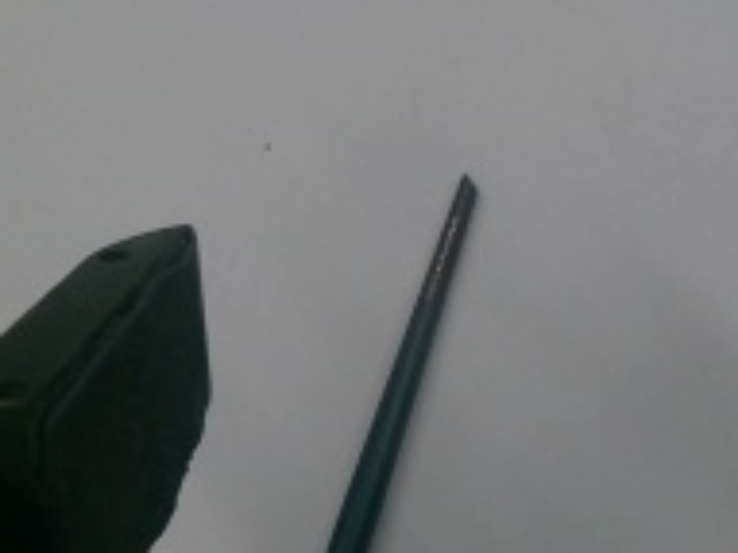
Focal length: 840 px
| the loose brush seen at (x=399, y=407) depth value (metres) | 0.19 |
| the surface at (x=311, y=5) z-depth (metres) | 0.25 |
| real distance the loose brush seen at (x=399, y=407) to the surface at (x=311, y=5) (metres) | 0.13 |
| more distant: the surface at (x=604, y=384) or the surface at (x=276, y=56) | surface at (x=276, y=56) |
